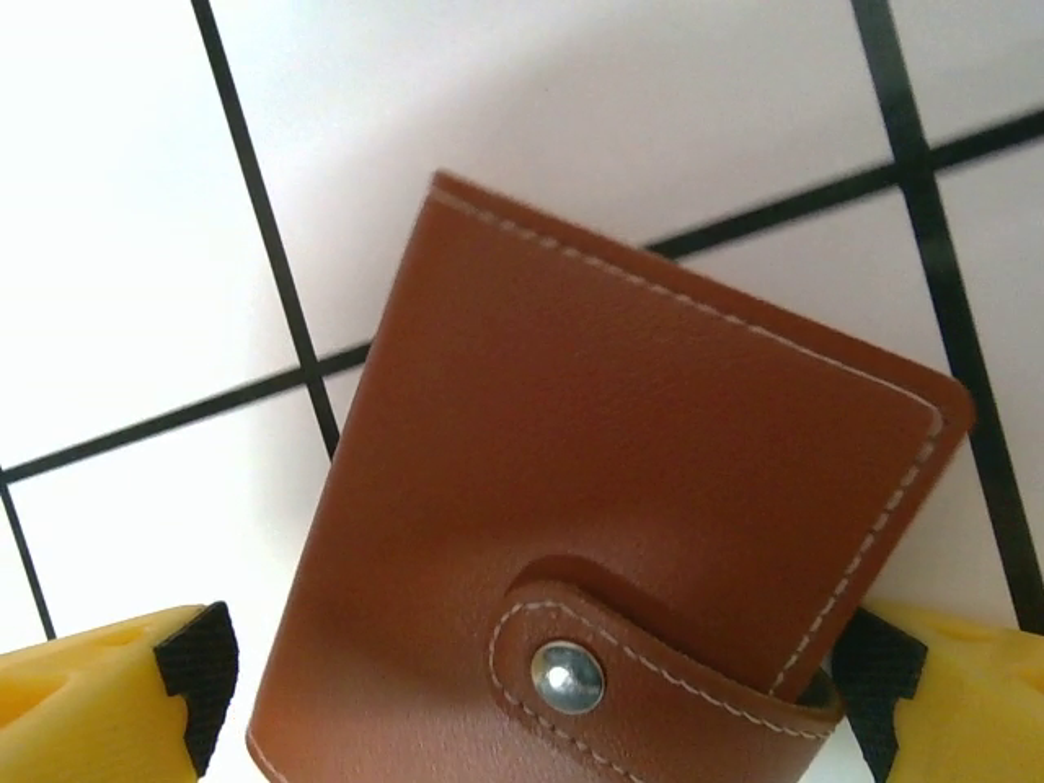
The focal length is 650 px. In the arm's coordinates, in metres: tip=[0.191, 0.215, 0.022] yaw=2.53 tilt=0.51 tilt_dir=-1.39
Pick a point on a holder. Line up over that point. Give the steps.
Holder: at (651, 473)
Going straight down, the gripper lands at: (535, 636)
Gap right in the image: about 0.018 m
Gap up in the image: about 0.028 m
Image right, in the arm's axes = (cos(yaw), sin(yaw)) = (cos(2.53), sin(2.53)) = (-0.819, 0.574)
Image up, in the arm's axes = (-sin(yaw), cos(yaw)) = (-0.574, -0.819)
Move = gap right * image right + gap up * image up = 0.018 * (-0.819, 0.574) + 0.028 * (-0.574, -0.819) = (-0.031, -0.013) m
New position = tip + move = (0.191, 0.215) + (-0.031, -0.013) = (0.160, 0.202) m
Distance to move = sqrt((-0.031)^2 + (-0.013)^2) = 0.034 m
Lined up before the move (within 0.02 m)? 0.034 >= 0.02, so no
